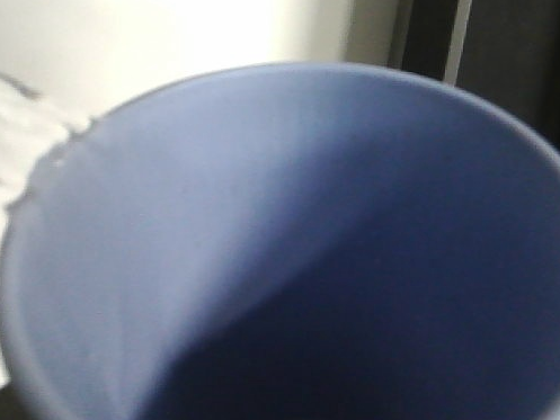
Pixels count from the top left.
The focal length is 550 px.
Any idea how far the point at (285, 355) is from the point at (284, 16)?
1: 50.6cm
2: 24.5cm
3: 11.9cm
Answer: 2: 24.5cm
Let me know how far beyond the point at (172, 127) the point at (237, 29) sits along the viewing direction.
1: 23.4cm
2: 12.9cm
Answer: 1: 23.4cm
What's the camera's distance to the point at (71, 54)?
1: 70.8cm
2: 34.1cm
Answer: 2: 34.1cm
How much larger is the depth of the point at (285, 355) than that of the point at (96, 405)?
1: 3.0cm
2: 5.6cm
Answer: 2: 5.6cm
